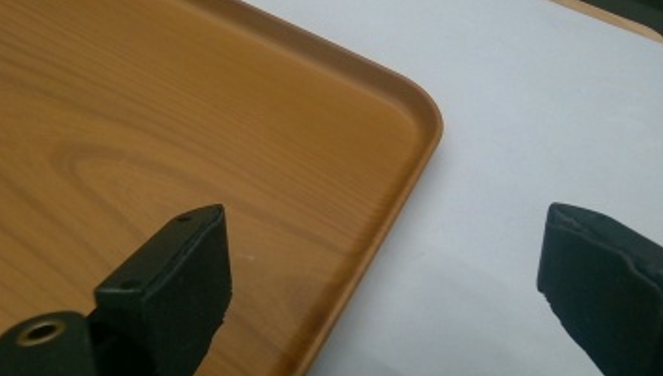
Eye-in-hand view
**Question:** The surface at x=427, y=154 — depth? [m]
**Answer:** Close to 0.176m.

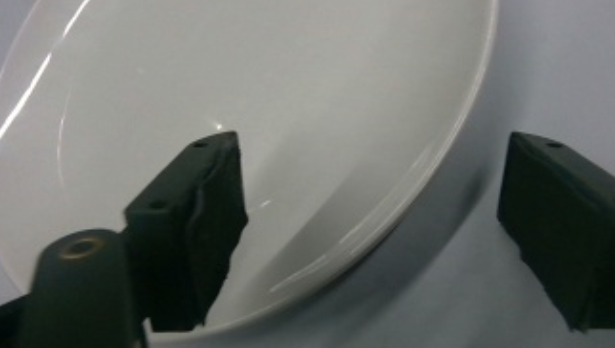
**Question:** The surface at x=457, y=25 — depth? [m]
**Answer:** Close to 0.127m.

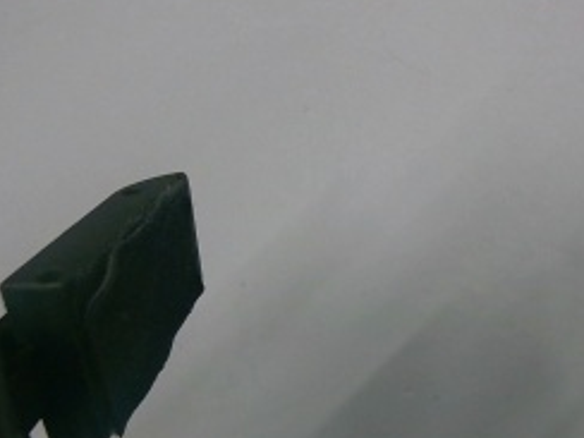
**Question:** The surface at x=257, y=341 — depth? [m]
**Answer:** Close to 0.143m.

